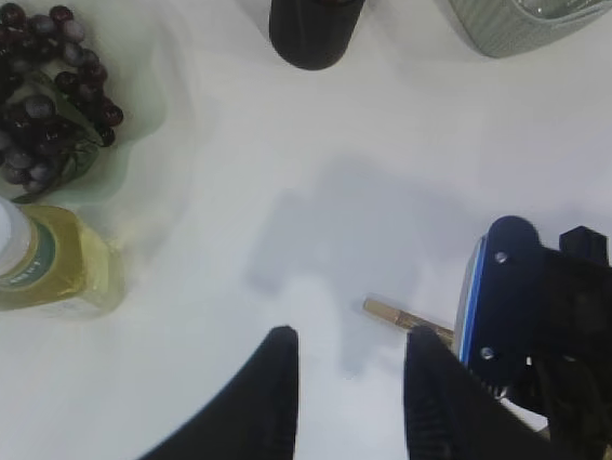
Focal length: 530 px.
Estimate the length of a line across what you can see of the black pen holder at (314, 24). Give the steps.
Real size ≈ 8.1 cm
Edges: (269, 25), (355, 25)
Size in pixels = 355 - 269 = 86 px
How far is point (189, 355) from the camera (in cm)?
44.4
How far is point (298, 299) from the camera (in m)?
0.471
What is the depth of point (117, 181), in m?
0.412
